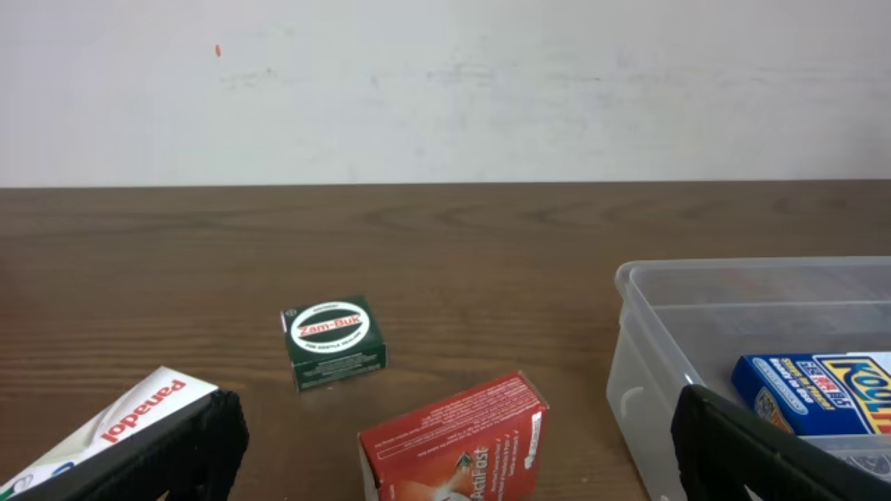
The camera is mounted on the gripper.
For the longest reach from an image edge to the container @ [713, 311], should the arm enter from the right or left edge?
Left.
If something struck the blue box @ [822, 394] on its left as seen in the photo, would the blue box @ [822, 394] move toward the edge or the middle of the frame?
The edge.
